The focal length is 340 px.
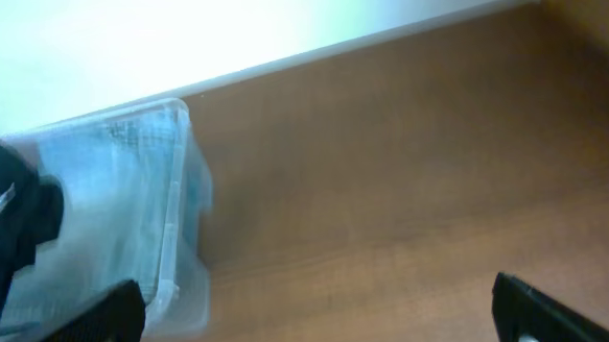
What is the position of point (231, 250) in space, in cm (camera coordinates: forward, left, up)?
(45.8, 9.9, -10.8)

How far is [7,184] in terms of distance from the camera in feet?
1.28

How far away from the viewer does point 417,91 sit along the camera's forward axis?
0.57 m

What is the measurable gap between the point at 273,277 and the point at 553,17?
2.233 feet

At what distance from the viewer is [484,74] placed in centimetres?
56.8

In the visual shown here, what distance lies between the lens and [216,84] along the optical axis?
2.207 ft

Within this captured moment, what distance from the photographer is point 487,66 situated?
0.58 m

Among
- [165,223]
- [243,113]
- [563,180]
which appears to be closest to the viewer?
[165,223]

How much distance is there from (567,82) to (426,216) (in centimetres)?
33.5

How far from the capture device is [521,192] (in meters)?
0.44

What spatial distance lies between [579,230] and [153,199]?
1.602 feet

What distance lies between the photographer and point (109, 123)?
16.52 inches

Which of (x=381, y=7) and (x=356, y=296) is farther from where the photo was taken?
(x=381, y=7)

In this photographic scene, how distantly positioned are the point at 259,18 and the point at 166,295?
0.48 meters

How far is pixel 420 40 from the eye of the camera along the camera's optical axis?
64.9 cm

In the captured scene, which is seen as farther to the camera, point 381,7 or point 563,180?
point 381,7

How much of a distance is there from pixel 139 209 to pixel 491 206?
42.3 centimetres

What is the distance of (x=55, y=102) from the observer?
25.17 inches

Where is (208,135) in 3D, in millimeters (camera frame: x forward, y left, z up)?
(595, 169, 63)

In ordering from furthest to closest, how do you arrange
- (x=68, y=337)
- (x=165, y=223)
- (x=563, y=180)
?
1. (x=563, y=180)
2. (x=165, y=223)
3. (x=68, y=337)

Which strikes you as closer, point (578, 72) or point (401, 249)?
point (401, 249)

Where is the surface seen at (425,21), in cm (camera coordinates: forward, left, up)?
(67.0, -23.9, 29.7)

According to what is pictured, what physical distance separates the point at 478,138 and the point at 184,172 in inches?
16.18
